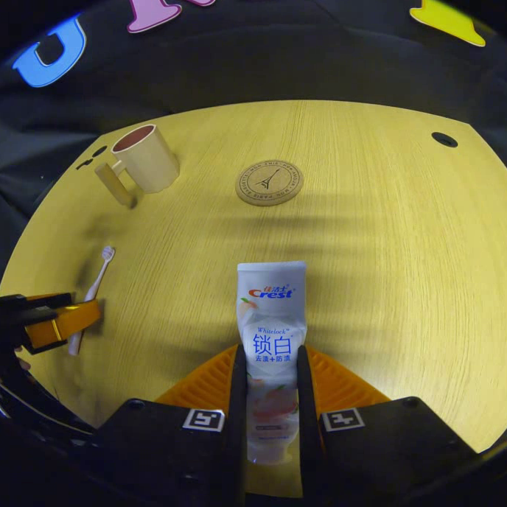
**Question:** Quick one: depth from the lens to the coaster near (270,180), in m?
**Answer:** The depth is 0.316 m.

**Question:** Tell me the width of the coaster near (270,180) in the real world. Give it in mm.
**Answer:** It measures about 91 mm.

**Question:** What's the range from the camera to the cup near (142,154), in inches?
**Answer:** Around 11.2 in.

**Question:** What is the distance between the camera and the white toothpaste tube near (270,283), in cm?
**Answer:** Roughly 14.1 cm.

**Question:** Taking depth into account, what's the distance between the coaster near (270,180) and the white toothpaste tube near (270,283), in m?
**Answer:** Around 0.218 m, point to point.

